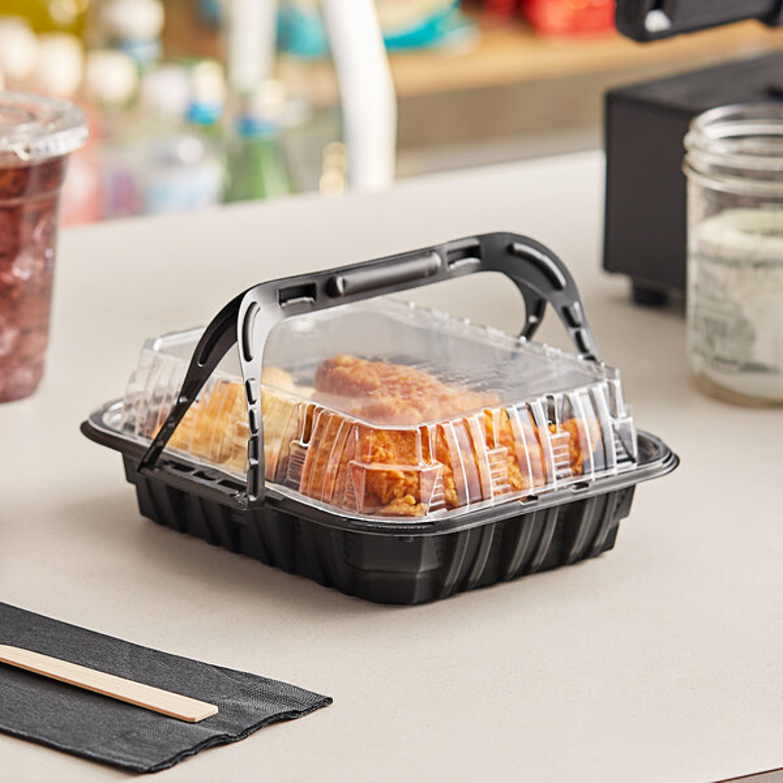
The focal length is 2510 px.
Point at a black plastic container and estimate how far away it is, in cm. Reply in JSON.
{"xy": [375, 537], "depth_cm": 109.0}
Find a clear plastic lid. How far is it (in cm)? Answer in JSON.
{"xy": [393, 413], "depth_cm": 111.1}
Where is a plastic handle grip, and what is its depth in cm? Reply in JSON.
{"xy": [359, 287], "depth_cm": 112.9}
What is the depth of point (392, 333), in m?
1.22
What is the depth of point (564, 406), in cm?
114.5
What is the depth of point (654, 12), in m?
1.39
